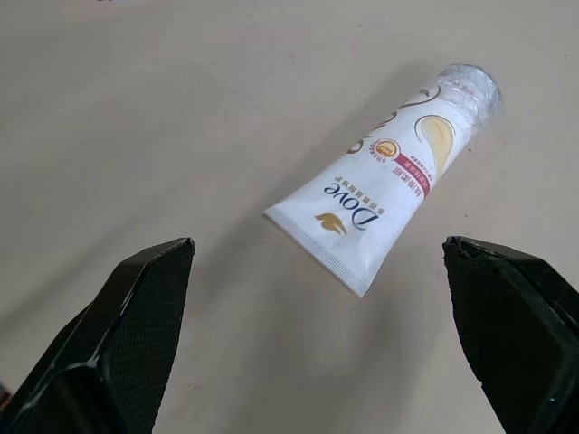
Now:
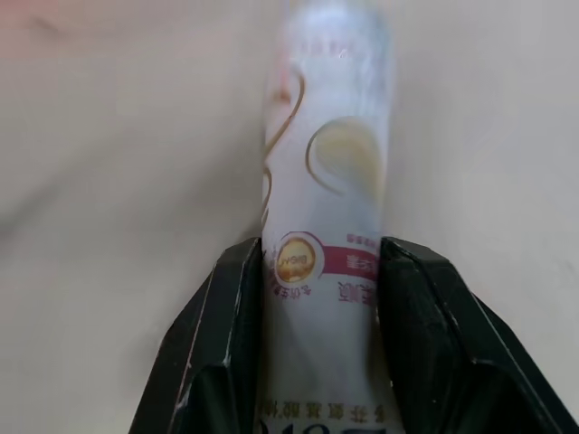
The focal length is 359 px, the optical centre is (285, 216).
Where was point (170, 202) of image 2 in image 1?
[172, 81]
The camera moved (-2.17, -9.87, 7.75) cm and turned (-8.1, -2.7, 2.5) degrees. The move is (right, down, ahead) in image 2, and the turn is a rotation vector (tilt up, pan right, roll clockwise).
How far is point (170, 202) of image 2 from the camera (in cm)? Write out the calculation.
Match in image 1: (172, 81)
Lens distortion: small
Without the rotation = (172, 81) rotated by (8.1, 2.7, -2.5) degrees = (176, 27)
Shift in y = 27 - 202 = -175 px
Pixels from centre = 27 - 216 = -189 px
Depth = (focal length * move down - pixels from centre * move ahead) / shift = (359 * (-9.87) - (-189) * 7.75) / (-175) = (-3543.33 - (-1464.75)) / (-175) = -2078.58 / (-175) = 11.9 cm
